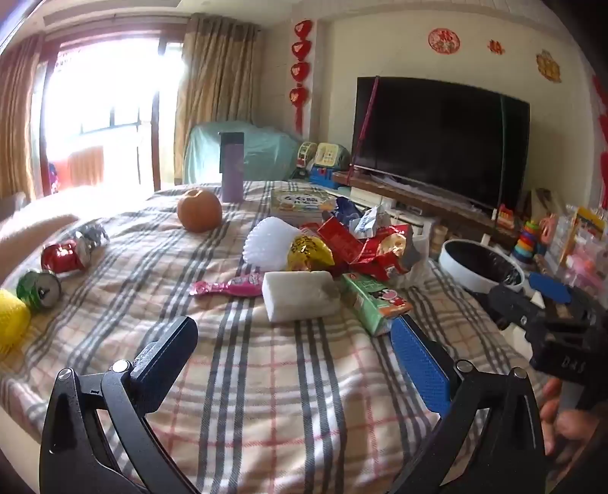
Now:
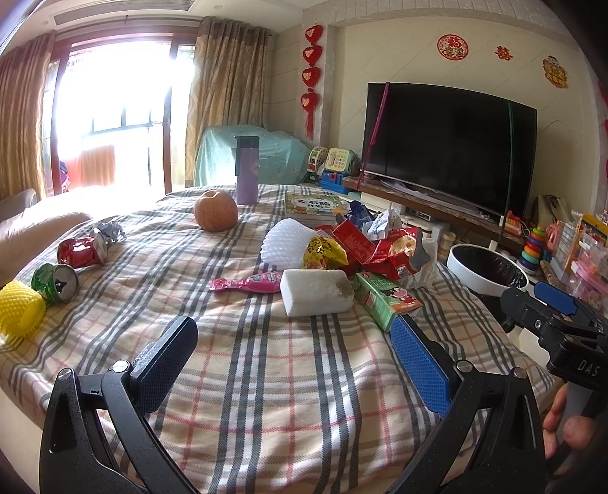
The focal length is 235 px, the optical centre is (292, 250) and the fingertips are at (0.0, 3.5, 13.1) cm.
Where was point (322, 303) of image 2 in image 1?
[306, 307]
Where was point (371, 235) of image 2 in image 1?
[359, 233]
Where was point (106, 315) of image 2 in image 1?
[87, 322]
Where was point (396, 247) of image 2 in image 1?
[384, 246]
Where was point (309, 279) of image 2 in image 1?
[292, 282]
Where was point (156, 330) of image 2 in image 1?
[136, 338]
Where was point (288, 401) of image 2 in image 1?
[270, 413]
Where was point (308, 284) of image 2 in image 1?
[291, 287]
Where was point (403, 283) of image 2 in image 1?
[393, 283]
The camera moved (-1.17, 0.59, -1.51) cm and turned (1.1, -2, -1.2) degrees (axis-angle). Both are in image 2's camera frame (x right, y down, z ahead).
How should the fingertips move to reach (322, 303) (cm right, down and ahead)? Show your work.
In image 1: (306, 307)
Lens distortion: small
Corrected for the turn = (306, 307) rotated by (-1.1, 2, 1.2) degrees = (313, 312)
Disparity in x = 313 − 322 = -9 px, too small to triangulate
Depth by eye ≈ 25.0 cm
Right of the camera ≈ 3.3 cm
Down from the camera ≈ 5.8 cm
From the fingertips = (right, down, depth) − fingertips = (3.3, 5.8, 25.0) − (0.0, 3.5, 13.1) = (3.3, 2.3, 11.9) cm
If I closed now, would that point be between the fingertips? no
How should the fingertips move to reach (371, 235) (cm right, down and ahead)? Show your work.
In image 1: (359, 233)
Lens distortion: small
Corrected for the turn = (359, 233) rotated by (-1.1, 2, 1.2) degrees = (368, 239)
Disparity in y = 239 − 235 = 4 px, too small to triangulate
Depth by eye ≈ 31.6 cm
Right of the camera ≈ 11.1 cm
Down from the camera ≈ -2.0 cm
From the fingertips = (right, down, depth) − fingertips = (11.1, -2.0, 31.6) − (0.0, 3.5, 13.1) = (11.1, -5.5, 18.5) cm
If I closed now, would that point be between the fingertips? no
